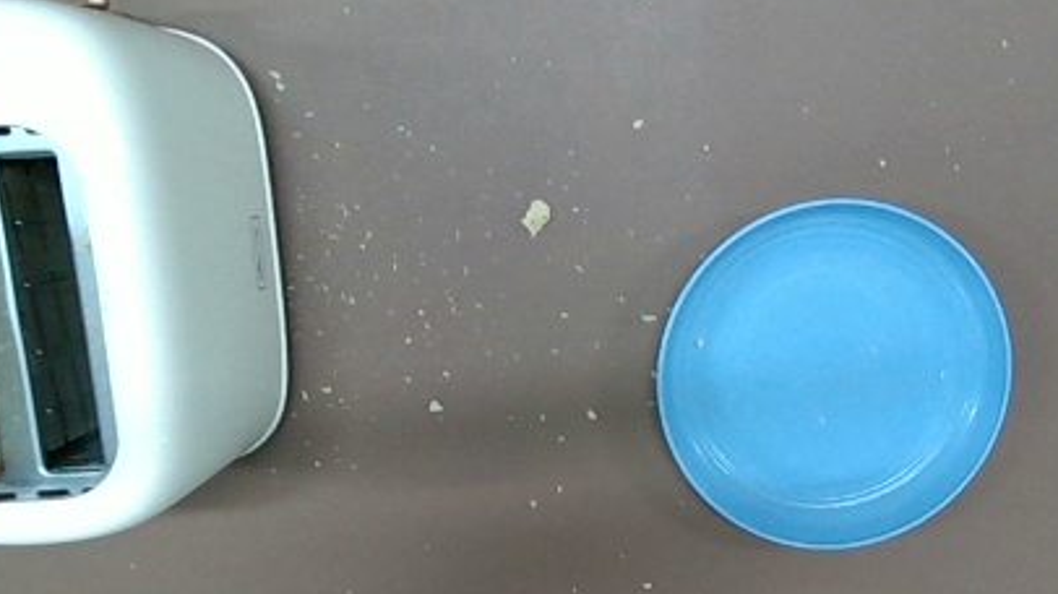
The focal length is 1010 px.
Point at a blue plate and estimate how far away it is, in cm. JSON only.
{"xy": [835, 350], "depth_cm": 57.9}
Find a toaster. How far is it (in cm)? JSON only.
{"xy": [95, 139], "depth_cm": 39.3}
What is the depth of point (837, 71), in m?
0.555
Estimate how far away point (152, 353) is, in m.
0.412
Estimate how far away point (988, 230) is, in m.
0.575
